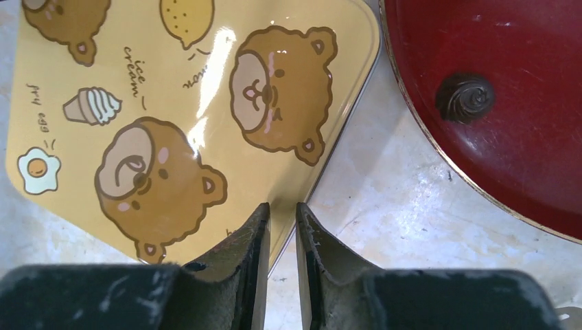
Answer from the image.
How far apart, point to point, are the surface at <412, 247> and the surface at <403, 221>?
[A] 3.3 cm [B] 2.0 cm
[B] 2.0 cm
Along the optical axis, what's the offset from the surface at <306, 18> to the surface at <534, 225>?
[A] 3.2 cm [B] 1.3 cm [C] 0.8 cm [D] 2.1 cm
[A] 3.2 cm
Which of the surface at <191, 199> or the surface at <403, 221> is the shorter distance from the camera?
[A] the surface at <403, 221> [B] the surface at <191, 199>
[B] the surface at <191, 199>
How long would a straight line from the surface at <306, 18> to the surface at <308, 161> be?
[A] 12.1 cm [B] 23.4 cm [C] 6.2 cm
[C] 6.2 cm
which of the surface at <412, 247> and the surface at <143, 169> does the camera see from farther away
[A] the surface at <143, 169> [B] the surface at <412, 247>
[B] the surface at <412, 247>
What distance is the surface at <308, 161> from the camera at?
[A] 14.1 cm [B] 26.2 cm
[A] 14.1 cm
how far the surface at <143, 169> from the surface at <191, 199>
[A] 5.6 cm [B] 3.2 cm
[B] 3.2 cm
